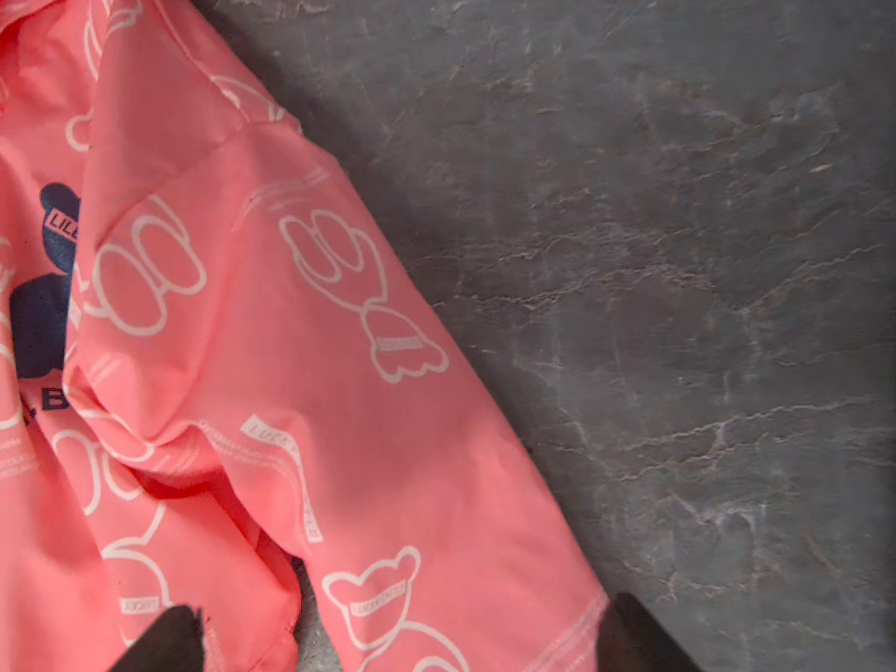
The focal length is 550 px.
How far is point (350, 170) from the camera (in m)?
0.234
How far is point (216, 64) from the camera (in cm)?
21.8
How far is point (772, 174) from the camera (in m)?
0.227
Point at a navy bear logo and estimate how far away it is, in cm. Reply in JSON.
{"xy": [48, 301], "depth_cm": 19.8}
